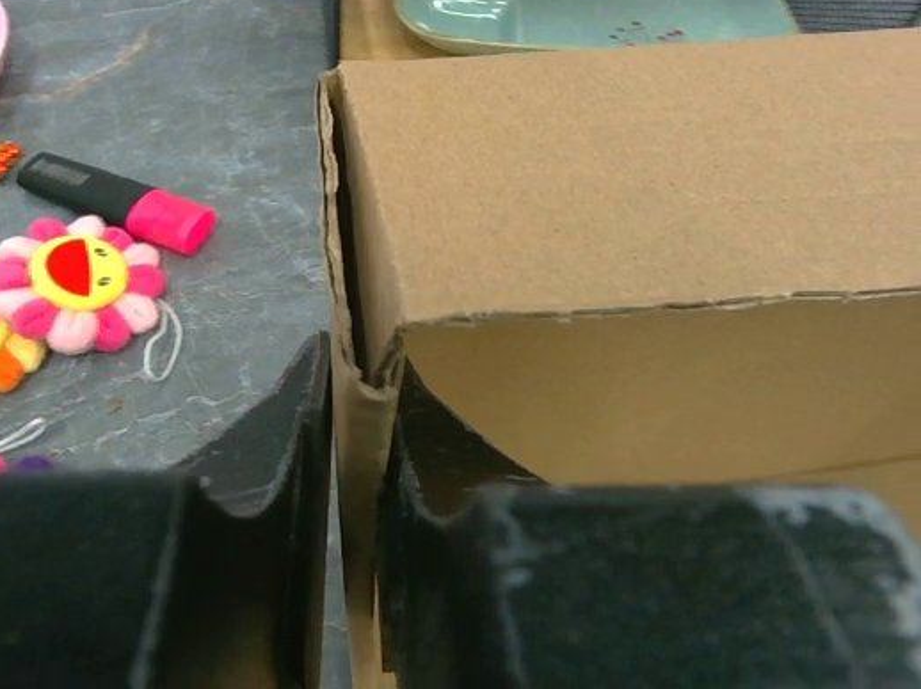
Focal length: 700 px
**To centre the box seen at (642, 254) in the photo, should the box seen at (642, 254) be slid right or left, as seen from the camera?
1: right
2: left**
2: left

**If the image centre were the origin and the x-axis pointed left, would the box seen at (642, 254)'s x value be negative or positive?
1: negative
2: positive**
1: negative

